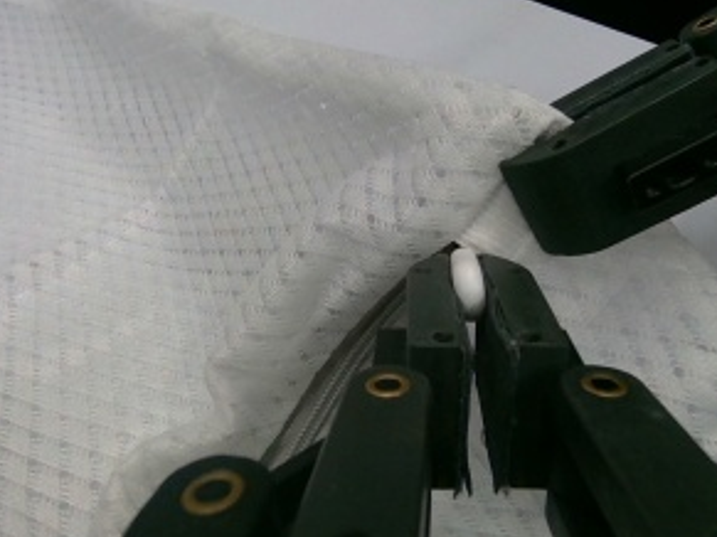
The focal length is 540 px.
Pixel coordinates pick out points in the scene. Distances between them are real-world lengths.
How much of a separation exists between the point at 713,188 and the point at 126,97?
0.21 m

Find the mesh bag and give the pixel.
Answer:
(134, 259)

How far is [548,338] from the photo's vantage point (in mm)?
71

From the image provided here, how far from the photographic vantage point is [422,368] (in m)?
0.07

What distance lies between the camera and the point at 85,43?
9.66 inches

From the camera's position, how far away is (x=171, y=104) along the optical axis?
21.4 centimetres

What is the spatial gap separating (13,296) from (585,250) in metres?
0.15

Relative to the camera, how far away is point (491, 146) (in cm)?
10.5

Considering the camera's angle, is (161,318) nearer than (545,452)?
No

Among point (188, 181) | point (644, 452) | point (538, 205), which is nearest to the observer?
point (644, 452)

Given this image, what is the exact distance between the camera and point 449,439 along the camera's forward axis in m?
0.07

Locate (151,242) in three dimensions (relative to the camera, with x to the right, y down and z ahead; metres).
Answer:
(-0.064, -0.008, 0.172)

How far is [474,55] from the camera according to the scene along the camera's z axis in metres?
0.26

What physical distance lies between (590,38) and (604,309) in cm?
22.0

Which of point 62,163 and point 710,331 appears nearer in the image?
point 710,331

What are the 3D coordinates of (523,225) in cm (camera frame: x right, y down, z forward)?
(3.5, -0.9, 11.0)

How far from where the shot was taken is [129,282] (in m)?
0.16

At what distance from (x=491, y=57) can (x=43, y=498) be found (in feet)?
0.80
